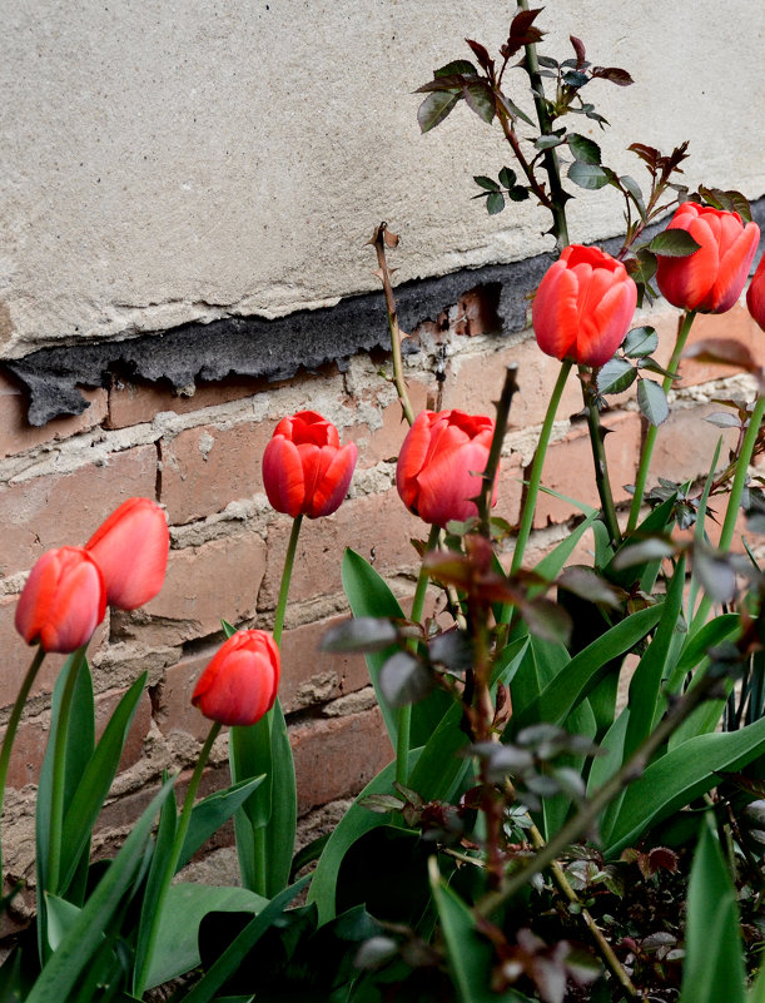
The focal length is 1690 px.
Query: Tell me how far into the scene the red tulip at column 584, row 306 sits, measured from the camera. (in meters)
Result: 0.945 meters.
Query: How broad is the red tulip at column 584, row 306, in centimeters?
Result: 5.5 centimeters.
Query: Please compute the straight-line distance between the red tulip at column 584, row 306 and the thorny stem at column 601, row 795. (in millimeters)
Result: 322 millimeters.
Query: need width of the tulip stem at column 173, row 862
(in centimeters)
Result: 0.7 centimeters.
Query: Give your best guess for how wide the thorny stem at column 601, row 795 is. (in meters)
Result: 0.007 meters.
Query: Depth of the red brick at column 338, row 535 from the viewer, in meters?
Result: 1.287 meters.
